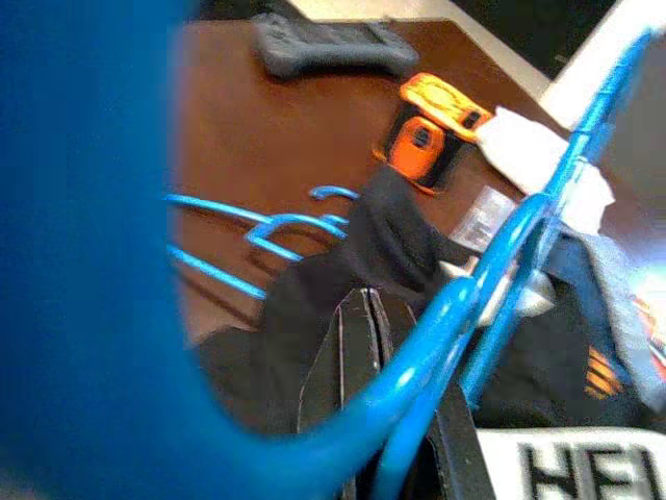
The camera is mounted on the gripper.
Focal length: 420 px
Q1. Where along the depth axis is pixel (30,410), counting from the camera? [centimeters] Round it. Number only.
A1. 9

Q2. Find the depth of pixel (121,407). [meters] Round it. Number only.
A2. 0.09

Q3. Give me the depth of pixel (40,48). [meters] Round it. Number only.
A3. 0.09

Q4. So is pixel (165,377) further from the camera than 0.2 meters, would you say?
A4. no

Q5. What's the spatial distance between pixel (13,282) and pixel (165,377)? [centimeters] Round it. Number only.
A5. 4

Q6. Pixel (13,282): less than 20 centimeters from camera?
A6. yes

